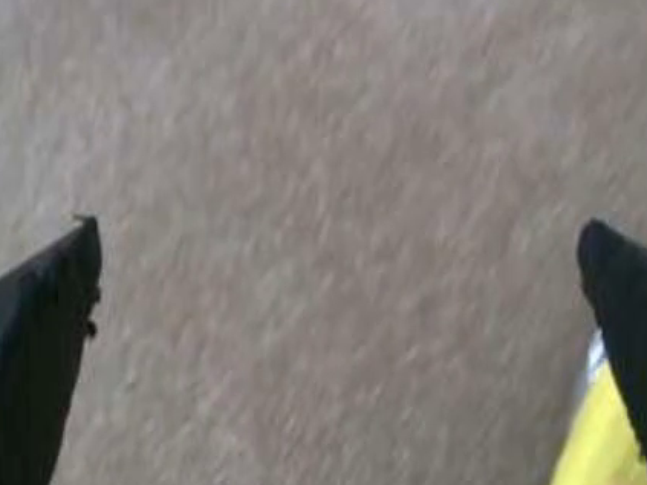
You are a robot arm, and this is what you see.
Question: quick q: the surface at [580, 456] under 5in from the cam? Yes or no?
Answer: no

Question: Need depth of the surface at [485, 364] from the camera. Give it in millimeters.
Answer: 258mm

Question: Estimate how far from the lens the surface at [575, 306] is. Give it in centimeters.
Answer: 25.0cm

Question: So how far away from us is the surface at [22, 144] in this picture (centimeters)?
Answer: 45.3cm

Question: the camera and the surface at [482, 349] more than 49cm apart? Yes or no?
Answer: no

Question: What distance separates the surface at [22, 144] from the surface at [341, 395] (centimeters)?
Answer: 27.5cm

